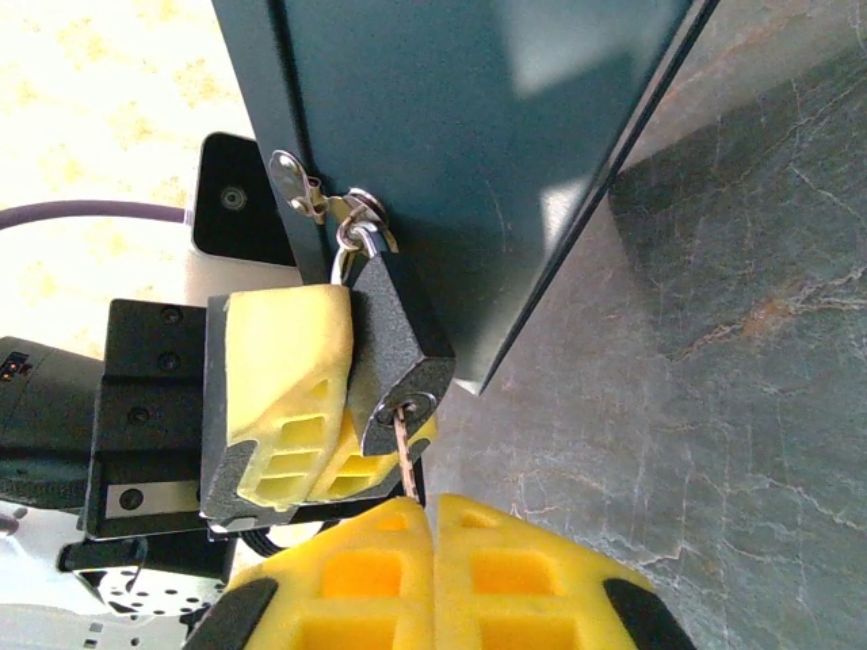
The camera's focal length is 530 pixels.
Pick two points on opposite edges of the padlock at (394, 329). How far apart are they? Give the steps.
Physical span: about 4.6 cm
Edge pixels: (382, 225), (407, 437)
Span in pixels = sqrt((407 - 382)^2 + (437 - 225)^2) = 213 px
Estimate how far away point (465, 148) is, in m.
0.089
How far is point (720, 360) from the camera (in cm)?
16.1
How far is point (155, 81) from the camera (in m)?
0.628
